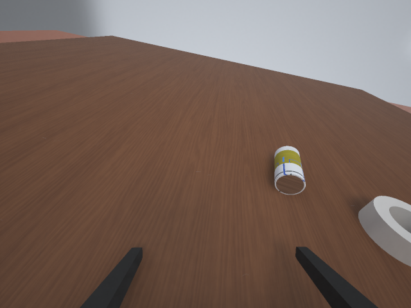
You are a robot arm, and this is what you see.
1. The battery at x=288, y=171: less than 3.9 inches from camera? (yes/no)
no
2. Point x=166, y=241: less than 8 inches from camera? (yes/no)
yes
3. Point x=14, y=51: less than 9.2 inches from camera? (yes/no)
no
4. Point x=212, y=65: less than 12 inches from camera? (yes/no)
no
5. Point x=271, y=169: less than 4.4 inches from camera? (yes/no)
no
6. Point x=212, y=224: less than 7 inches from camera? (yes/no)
yes
